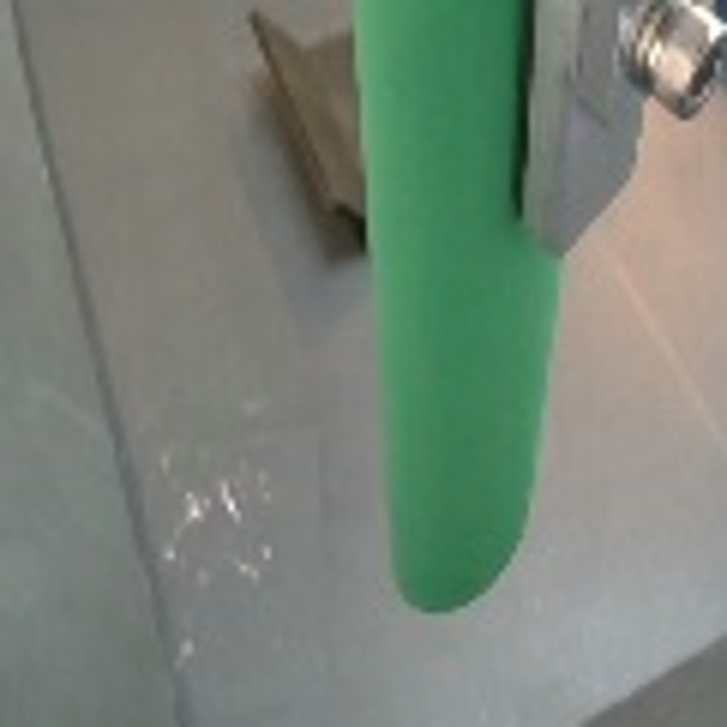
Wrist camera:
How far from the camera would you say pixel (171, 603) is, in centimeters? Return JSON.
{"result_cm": 39.7}

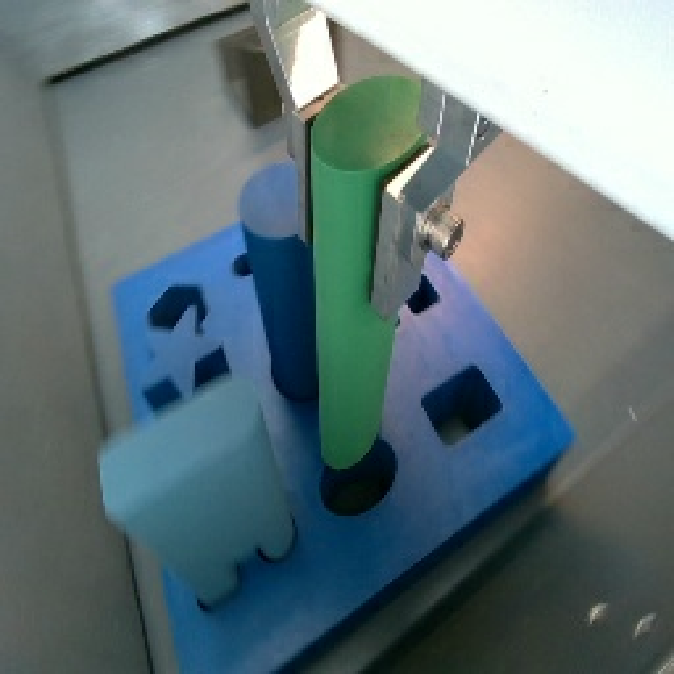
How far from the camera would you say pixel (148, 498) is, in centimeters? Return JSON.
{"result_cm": 12.8}

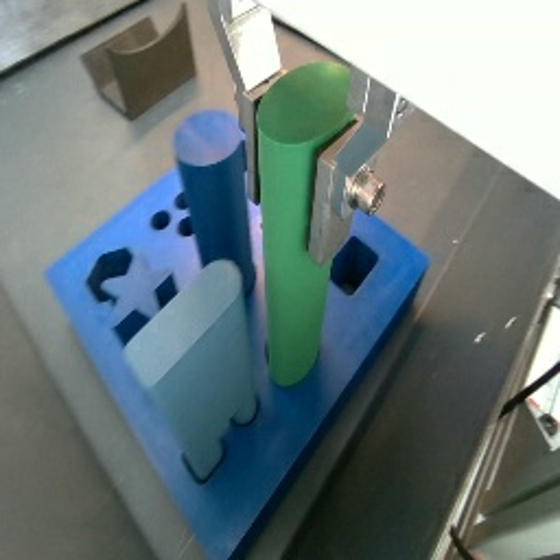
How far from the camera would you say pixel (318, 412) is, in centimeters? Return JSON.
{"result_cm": 22.5}

